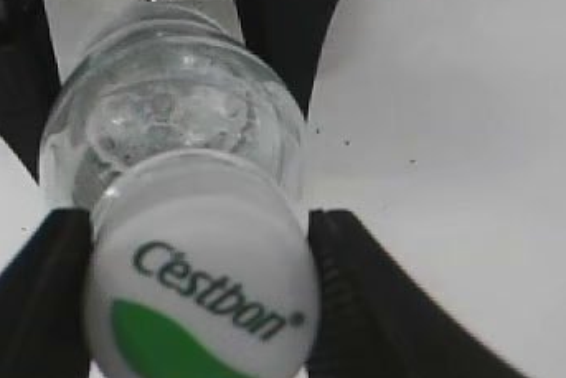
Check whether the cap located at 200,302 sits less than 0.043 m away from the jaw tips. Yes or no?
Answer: Yes.
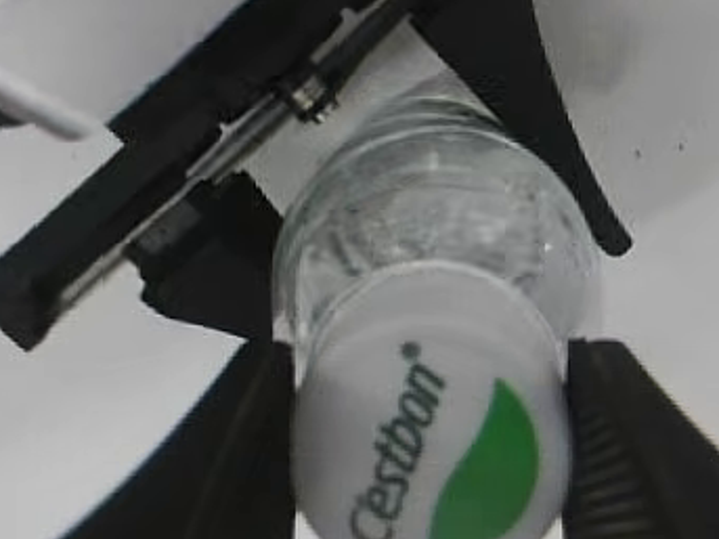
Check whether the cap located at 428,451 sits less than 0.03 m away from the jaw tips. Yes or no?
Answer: Yes.
